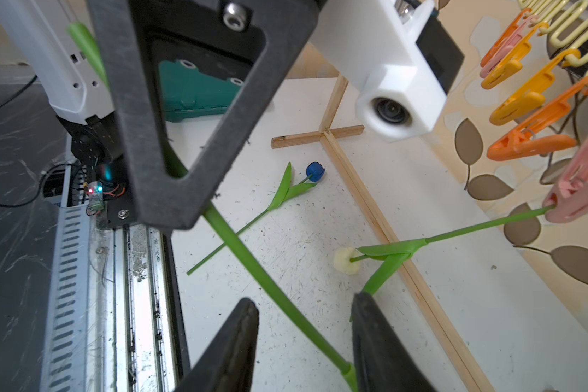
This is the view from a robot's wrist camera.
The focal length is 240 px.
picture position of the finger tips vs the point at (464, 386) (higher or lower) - higher
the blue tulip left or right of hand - right
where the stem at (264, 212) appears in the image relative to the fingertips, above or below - above
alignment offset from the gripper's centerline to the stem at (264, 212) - left by 3 in, down by 7 in
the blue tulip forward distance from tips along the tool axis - 16 in
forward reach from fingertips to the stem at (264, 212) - 12 in
